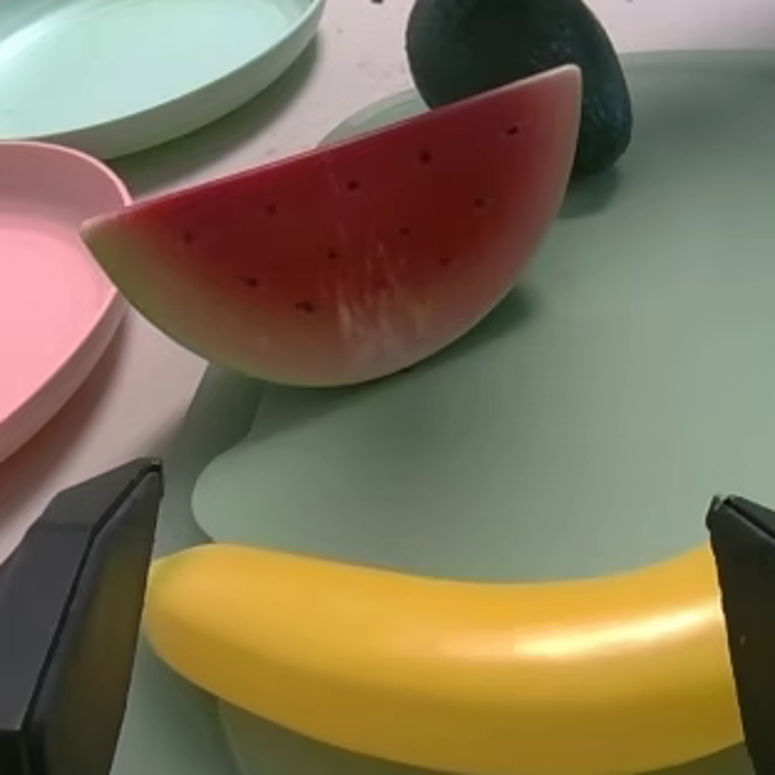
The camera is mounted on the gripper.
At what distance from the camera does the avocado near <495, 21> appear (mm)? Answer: 285 millimetres
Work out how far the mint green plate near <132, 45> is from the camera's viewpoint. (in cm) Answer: 44.6 centimetres
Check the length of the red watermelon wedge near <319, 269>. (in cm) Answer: 11.0 centimetres
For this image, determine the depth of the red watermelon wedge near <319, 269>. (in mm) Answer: 241 millimetres
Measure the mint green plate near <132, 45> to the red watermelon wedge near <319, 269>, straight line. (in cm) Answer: 26.8 centimetres
